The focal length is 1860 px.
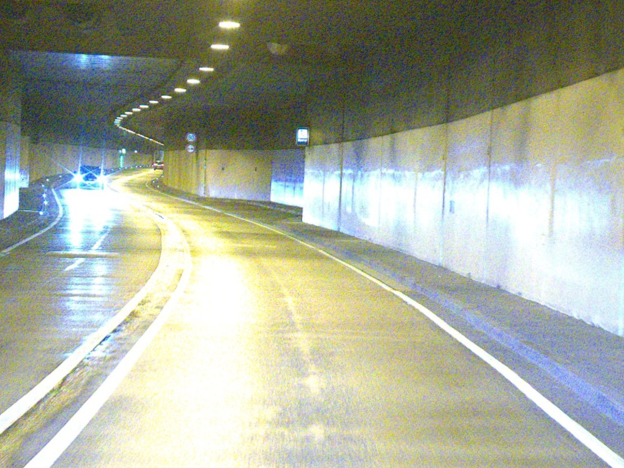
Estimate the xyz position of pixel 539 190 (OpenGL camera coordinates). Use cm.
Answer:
(302, 58, -2453)

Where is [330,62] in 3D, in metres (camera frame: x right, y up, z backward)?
(0.55, 5.08, -55.33)

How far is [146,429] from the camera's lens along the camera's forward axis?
1164 centimetres

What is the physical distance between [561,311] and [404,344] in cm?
350

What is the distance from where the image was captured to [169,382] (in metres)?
14.4

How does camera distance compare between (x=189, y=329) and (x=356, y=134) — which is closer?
(x=189, y=329)

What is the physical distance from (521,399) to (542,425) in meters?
1.38

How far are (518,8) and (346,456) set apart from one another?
17.5 metres

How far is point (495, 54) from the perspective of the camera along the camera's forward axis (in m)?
29.8

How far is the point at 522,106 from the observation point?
26.5 metres

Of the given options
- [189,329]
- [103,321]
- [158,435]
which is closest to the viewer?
[158,435]

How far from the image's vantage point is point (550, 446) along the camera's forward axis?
1086 cm

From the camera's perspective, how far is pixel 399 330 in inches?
759

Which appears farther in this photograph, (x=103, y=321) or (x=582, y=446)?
(x=103, y=321)

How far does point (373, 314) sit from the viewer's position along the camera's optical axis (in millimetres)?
21324

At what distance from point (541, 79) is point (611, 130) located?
5232 mm

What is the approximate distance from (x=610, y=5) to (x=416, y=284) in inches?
323

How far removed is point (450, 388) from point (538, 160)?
11541mm

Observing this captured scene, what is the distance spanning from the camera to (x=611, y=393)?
13.4 metres

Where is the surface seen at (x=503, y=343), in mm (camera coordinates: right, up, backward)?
(1828, -1034, -17696)

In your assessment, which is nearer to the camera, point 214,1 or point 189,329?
point 189,329

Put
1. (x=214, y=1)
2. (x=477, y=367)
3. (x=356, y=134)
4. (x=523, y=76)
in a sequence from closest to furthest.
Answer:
(x=477, y=367)
(x=523, y=76)
(x=214, y=1)
(x=356, y=134)

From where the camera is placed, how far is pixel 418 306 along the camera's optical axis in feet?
75.1
